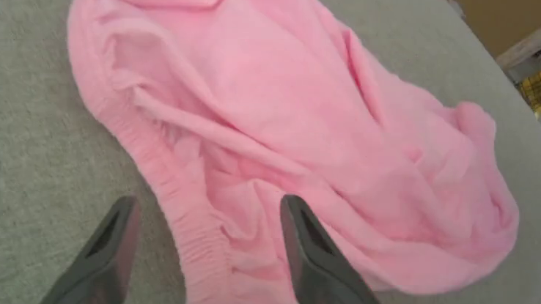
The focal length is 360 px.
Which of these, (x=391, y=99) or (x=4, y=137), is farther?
(x=391, y=99)

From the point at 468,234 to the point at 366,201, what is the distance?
0.263ft

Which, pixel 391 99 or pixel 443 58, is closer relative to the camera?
pixel 391 99

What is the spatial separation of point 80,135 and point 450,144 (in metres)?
0.21

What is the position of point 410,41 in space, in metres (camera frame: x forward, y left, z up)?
(0.381, -0.139, 0.111)

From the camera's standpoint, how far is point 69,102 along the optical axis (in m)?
0.16

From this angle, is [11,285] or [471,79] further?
[471,79]

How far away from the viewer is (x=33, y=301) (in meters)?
0.13

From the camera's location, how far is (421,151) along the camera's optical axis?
0.21 m

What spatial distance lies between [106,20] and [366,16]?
0.27 metres

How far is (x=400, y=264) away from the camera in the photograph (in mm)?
190

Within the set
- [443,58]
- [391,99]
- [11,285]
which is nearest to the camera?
[11,285]

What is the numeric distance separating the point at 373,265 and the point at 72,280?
14.5 centimetres

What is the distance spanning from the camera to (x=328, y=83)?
18.5 centimetres

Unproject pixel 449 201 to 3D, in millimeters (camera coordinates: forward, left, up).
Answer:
(221, -102, -28)

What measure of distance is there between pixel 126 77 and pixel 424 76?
0.969ft

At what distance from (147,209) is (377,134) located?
12.0cm

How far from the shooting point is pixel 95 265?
0.07m

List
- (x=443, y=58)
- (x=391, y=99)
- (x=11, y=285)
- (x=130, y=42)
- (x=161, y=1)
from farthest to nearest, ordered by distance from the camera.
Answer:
1. (x=443, y=58)
2. (x=391, y=99)
3. (x=161, y=1)
4. (x=130, y=42)
5. (x=11, y=285)

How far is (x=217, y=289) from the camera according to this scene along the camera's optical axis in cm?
15.0

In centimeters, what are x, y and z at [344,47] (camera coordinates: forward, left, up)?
(21.7, -4.2, 6.1)

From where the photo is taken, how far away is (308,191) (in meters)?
0.17

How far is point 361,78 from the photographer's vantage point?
0.21 metres
